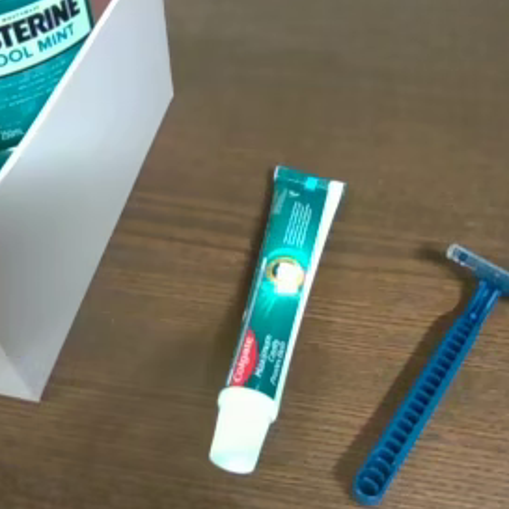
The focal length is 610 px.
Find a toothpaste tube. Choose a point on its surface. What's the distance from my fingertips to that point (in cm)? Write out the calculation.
Where the fingertips would meet: pixel (252, 434), depth ≈ 9.5 cm
Toothpaste tube: pixel (306, 196), depth ≈ 28.3 cm
Ahead = object depth − fingertip depth = 28.3 − 9.5 = 18.8 cm
Right of the fingertips ≈ 2.5 cm
Down from the fingertips ≈ -4.2 cm
Straight-line distance = √(ahead² + right² + down²) = √(18.8² + 2.5² + (-4.2)²) = 19.4 cm
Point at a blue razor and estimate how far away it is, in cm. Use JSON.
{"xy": [502, 282], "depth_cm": 25.2}
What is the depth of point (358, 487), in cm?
20.2
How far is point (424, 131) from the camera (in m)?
0.333
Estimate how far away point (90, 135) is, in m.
0.236
